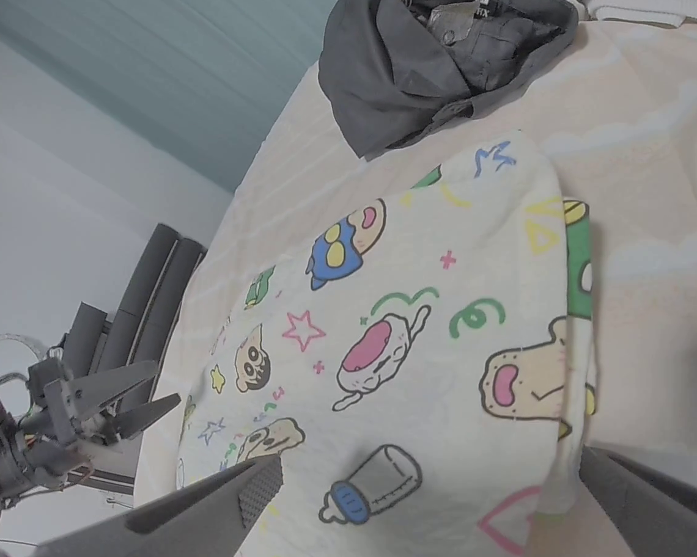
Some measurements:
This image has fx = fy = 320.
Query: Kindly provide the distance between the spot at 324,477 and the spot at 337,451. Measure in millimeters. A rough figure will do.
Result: 12 millimetres
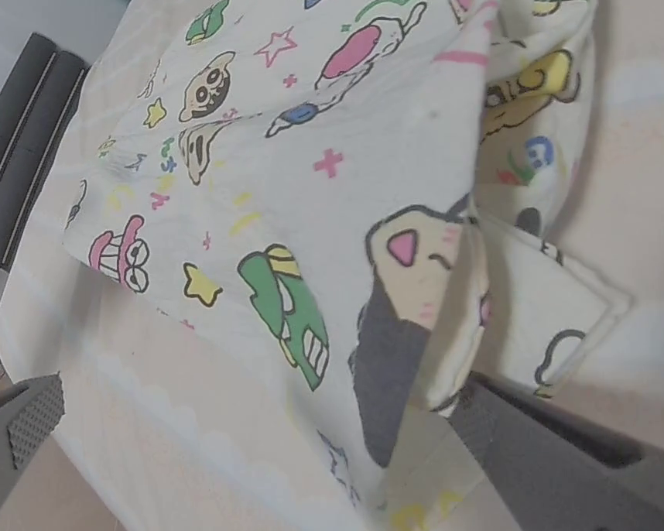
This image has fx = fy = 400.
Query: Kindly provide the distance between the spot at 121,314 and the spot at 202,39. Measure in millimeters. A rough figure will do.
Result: 198 millimetres
